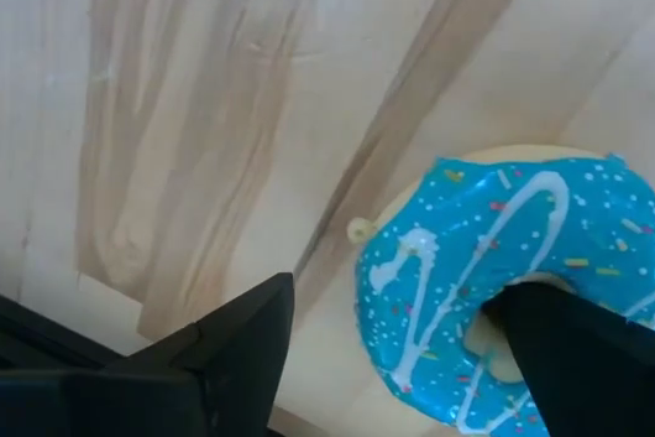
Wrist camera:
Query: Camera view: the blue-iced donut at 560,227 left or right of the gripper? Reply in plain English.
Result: My answer: right.
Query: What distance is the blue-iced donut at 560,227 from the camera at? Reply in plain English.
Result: I'd estimate 7.9 centimetres.
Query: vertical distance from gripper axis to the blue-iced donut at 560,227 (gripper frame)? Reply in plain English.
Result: Move 2.7 centimetres up.
